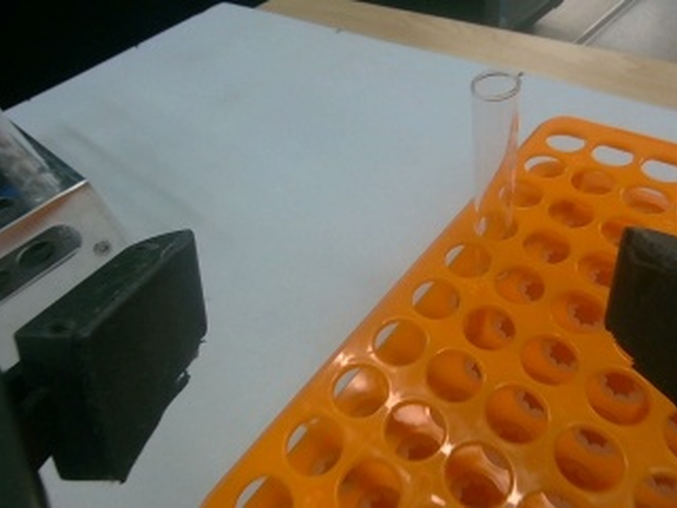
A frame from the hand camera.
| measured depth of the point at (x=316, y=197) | 11.8 inches |
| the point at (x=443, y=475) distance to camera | 5.2 inches |
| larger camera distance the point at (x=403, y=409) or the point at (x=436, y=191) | the point at (x=436, y=191) |
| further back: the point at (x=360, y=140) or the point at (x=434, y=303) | the point at (x=360, y=140) |
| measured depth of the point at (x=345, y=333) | 8.9 inches |
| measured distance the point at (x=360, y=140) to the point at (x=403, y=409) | 8.9 inches |
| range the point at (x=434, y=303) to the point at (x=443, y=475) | 2.4 inches |
